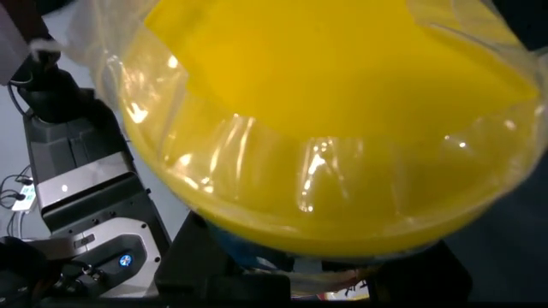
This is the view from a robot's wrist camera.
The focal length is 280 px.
**Question:** Depth of the surface at 81,270 from the viewer? In cm, please. Round it.
**Answer:** 38 cm.

**Question:** Tell which is farther away: the surface at 70,207 or the surface at 70,88.
**Answer:** The surface at 70,88.

**Question:** Depth check: which is nearer the camera, the surface at 88,163 or the surface at 54,252?
**Answer:** The surface at 54,252.

**Question:** Is the surface at 71,133 nearer than 100 cm to the camera or not?
**Answer:** Yes.

